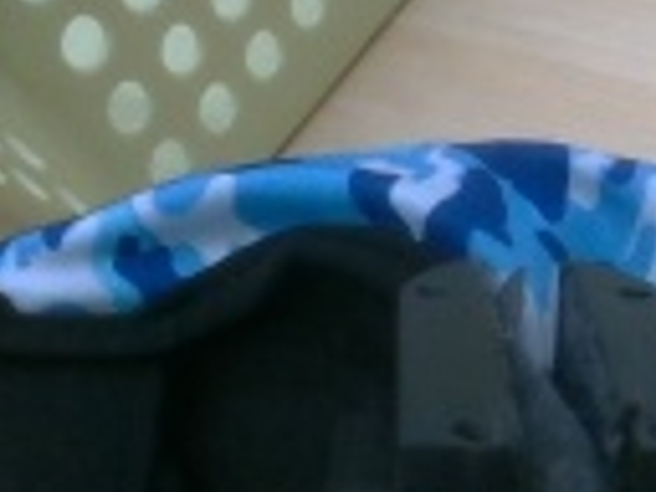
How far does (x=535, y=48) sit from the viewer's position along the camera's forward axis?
0.228m

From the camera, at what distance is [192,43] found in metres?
0.209

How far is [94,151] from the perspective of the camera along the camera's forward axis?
201 mm

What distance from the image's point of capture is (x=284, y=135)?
234 millimetres

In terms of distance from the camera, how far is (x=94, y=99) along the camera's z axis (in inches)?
7.71

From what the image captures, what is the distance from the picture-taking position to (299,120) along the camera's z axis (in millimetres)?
236

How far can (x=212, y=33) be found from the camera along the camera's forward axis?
0.691ft

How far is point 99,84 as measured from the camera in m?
0.195

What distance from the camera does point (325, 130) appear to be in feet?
0.777
